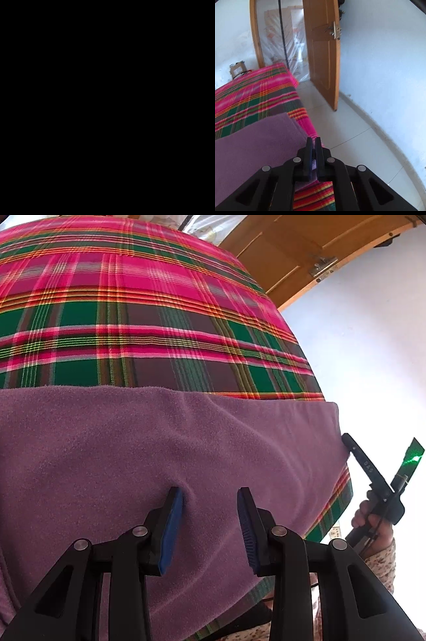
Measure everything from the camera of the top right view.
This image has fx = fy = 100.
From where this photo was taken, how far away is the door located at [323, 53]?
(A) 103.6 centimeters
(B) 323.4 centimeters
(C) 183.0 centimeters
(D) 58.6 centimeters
(A) 103.6 centimeters
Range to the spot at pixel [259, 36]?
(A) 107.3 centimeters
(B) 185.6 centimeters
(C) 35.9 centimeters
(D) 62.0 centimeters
(A) 107.3 centimeters
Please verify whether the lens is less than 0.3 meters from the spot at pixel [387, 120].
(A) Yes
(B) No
(B) No
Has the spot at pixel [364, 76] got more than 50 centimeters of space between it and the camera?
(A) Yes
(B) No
(A) Yes
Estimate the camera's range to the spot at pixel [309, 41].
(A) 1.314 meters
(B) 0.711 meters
(A) 1.314 meters
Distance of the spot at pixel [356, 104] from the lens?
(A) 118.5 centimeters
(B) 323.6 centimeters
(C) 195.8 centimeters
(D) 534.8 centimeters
(A) 118.5 centimeters
